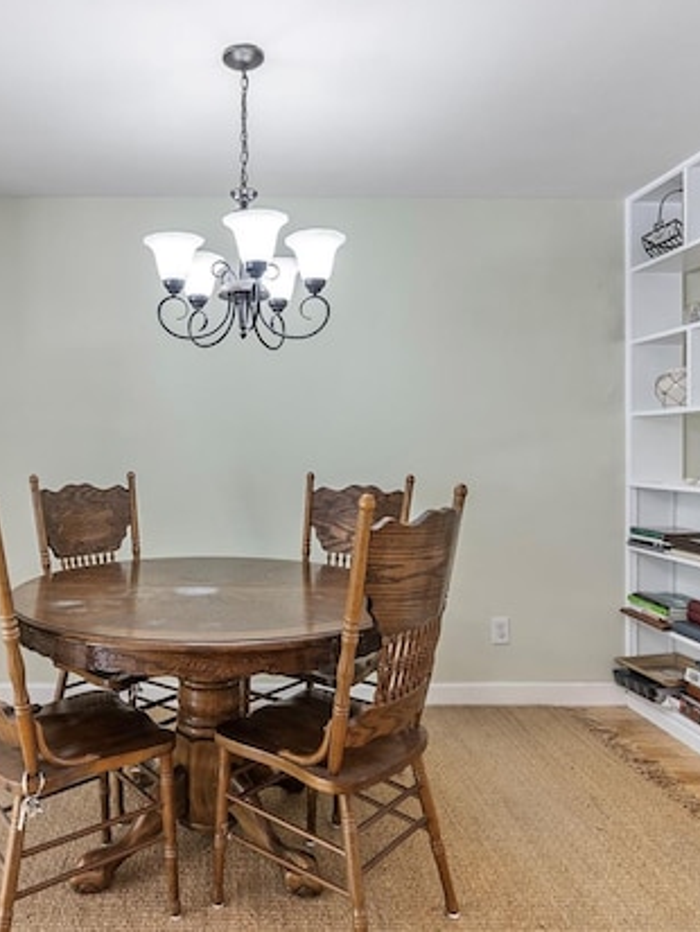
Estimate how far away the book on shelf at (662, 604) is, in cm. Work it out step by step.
Opposite edges: (626, 597), (686, 611)
Actual size ≈ 26.8 cm
Size in pixels = √((686 − 626)² + (611 − 597)²) = 62 px
Focal length ≈ 750 px
Depth = focal length × actual size / size in pixels = 750 × 26.8 / 62 = 324.2 cm
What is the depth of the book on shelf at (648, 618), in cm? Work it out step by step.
Opposite edges: (620, 608), (671, 629)
Actual size ≈ 24.0 cm
Size in pixels = √((671 − 620)² + (629 − 608)²) = 55 px
Depth = focal length × actual size / size in pixels = 750 × 24.0 / 55 = 327.3 cm
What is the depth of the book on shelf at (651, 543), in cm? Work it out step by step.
Opposite edges: (627, 539), (671, 547)
Actual size ≈ 19.4 cm
Size in pixels = √((671 − 627)² + (547 − 539)²) = 45 px
Depth = focal length × actual size / size in pixels = 750 × 19.4 / 45 = 323.3 cm
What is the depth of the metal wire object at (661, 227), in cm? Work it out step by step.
Opposite edges: (667, 191), (668, 252)
Actual size ≈ 27.0 cm
Size in pixels = √((668 − 667)² + (252 − 191)²) = 61 px
Depth = focal length × actual size / size in pixels = 750 × 27.0 / 61 = 332.0 cm
